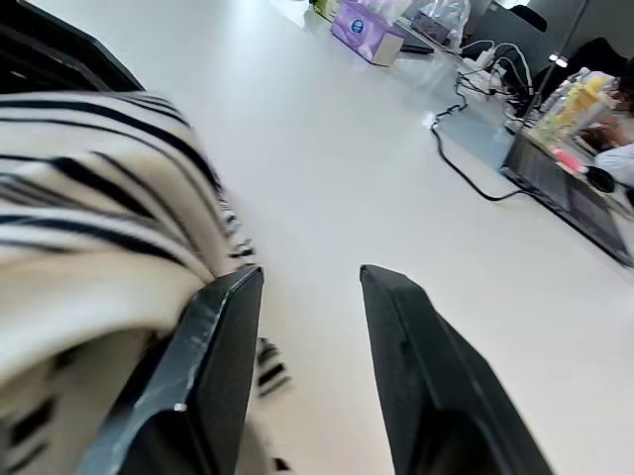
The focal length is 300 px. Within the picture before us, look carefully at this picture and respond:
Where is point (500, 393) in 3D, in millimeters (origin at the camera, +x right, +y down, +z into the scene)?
(34, 26, 56)

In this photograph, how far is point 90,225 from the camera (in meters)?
0.07

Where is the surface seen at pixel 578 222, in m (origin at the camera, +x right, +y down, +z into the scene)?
(0.433, -0.054, 0.498)

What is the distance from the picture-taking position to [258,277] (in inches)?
3.60

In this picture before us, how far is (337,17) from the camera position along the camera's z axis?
0.64 metres

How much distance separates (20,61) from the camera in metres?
0.11

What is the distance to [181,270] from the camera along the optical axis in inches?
3.18

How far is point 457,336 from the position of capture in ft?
0.21

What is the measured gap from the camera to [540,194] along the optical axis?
50.5cm

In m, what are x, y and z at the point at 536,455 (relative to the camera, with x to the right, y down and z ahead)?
(0.033, 0.031, 0.045)

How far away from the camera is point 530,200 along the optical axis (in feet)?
1.60

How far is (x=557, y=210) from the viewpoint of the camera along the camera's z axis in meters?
0.49
